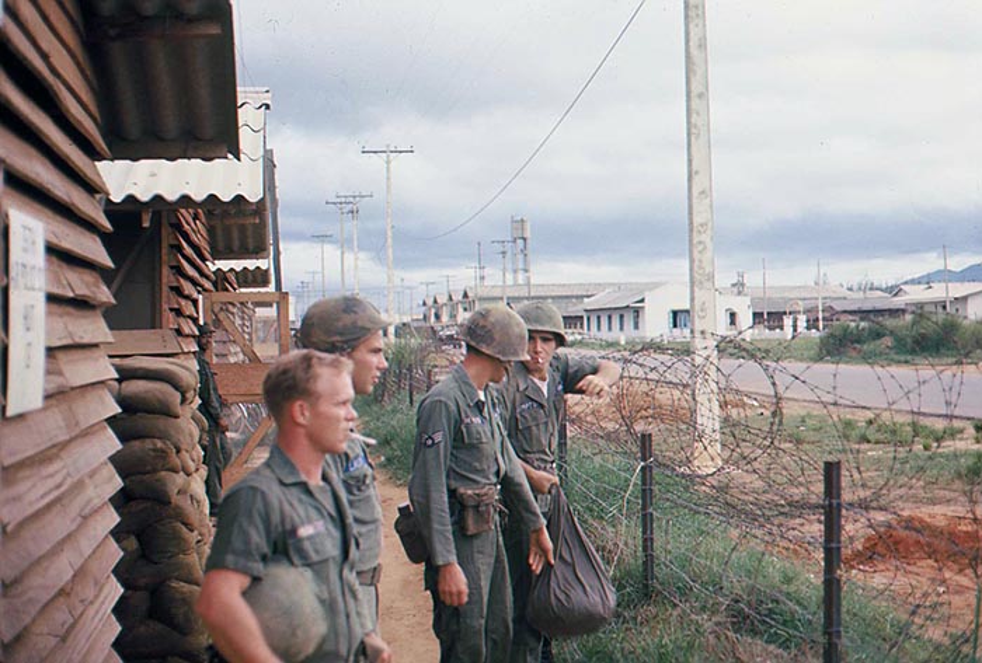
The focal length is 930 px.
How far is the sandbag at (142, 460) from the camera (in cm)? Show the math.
Opposite edges: (111, 461), (177, 454)
Physical size ≈ 34.0 cm
Size in pixels = √((177 − 111)² + (461 − 454)²) = 66 px
Depth = focal length × physical size ÷ size in pixels = 930 × 34.0 ÷ 66 = 479.1 cm
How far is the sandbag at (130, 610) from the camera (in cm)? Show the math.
Opposite edges: (114, 609), (149, 609)
Physical size ≈ 17.4 cm
Size in pixels = 149 − 114 = 35 px
Depth = focal length × physical size ÷ size in pixels = 930 × 17.4 ÷ 35 = 462.3 cm
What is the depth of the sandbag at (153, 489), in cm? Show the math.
Opposite edges: (123, 479), (183, 488)
Physical size ≈ 30.6 cm
Size in pixels = √((183 − 123)² + (488 − 479)²) = 61 px
Depth = focal length × physical size ÷ size in pixels = 930 × 30.6 ÷ 61 = 466.5 cm
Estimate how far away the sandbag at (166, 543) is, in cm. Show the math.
Opposite edges: (140, 546), (192, 534)
Physical size ≈ 27.3 cm
Size in pixels = √((192 − 140)² + (546 − 534)²) = 53 px
Depth = focal length × physical size ÷ size in pixels = 930 × 27.3 ÷ 53 = 479.0 cm
